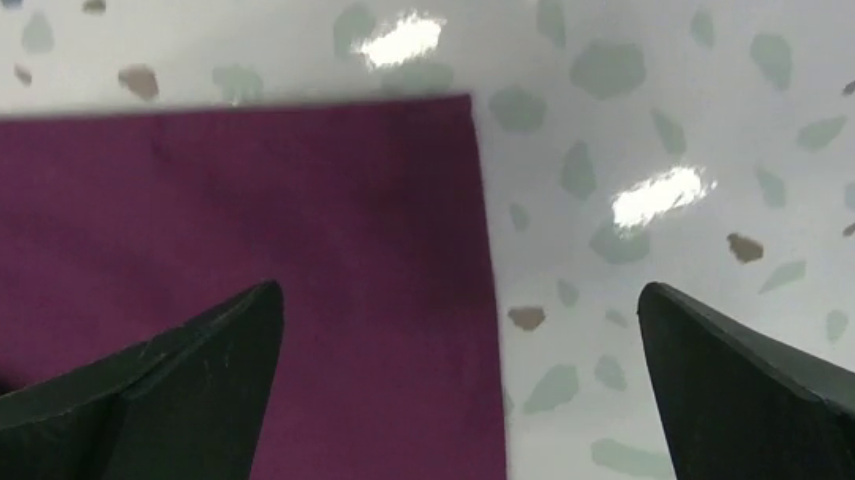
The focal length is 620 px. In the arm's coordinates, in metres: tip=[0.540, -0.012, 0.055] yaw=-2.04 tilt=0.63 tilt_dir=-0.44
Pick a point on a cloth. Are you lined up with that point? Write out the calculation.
Cloth: at (114, 226)
Spot straight below the gripper: (464, 254)
Error right in the image: about -0.103 m
Error up in the image: about 0.008 m
Image right, in the arm's axes = (cos(yaw), sin(yaw)) = (cos(-2.04), sin(-2.04)) = (-0.452, -0.892)
Image up, in the arm's axes = (-sin(yaw), cos(yaw)) = (0.892, -0.452)
Move = error right * image right + error up * image up = -0.103 * (-0.452, -0.892) + 0.008 * (0.892, -0.452) = (0.054, 0.088) m
Goal = tip + move = (0.540, -0.012) + (0.054, 0.088) = (0.594, 0.076) m
Distance to move = sqrt(0.054^2 + 0.088^2) = 0.103 m
Lined up (within 0.02 m)? 0.103 >= 0.02, so no
